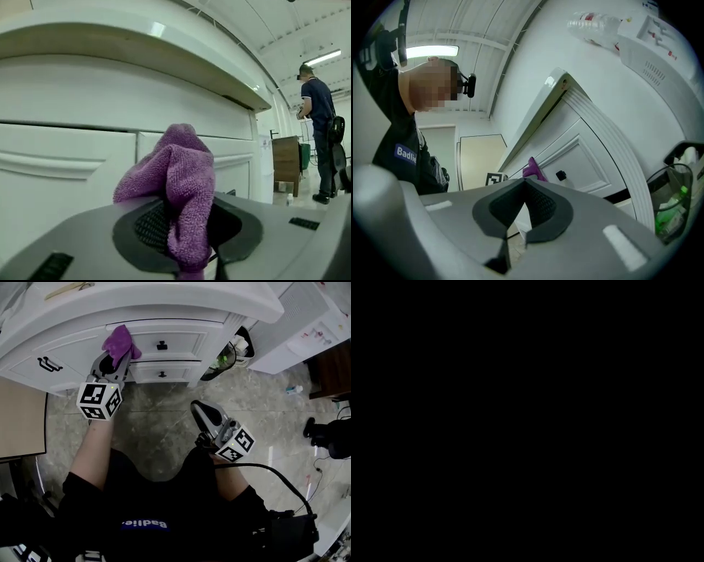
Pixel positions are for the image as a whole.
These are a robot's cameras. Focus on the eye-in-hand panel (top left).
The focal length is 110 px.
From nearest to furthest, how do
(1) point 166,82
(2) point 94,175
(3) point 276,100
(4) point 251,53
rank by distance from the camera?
1. (2) point 94,175
2. (1) point 166,82
3. (4) point 251,53
4. (3) point 276,100

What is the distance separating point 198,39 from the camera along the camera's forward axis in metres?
0.963

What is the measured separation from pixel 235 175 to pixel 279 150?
144.4cm

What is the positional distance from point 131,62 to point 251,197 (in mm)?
357

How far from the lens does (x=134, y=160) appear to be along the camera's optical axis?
0.378 ft

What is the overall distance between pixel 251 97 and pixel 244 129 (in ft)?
0.268

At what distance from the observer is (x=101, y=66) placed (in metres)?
0.106

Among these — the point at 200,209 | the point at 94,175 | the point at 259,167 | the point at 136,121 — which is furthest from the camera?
the point at 259,167

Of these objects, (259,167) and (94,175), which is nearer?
(94,175)

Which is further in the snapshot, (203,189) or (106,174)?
(106,174)

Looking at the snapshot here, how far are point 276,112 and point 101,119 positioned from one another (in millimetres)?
4124

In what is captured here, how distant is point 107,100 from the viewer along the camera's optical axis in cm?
10.9

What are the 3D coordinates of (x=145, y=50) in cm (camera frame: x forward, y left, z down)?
(10.9, 3.9, -11.0)

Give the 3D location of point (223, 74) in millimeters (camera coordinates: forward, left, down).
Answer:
(152, -77, -109)

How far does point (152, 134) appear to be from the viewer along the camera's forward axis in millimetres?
125

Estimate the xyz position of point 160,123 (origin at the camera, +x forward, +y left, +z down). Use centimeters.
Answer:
(13.5, 1.9, -2.1)

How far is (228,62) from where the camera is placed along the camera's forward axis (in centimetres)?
15.9

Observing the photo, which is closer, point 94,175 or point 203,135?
point 94,175

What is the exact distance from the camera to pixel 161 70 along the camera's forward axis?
0.144 meters

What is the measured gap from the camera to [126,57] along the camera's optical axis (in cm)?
11.5

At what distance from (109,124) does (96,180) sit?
0.194ft

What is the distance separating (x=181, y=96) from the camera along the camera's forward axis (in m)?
0.159

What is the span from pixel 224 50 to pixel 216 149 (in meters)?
1.836
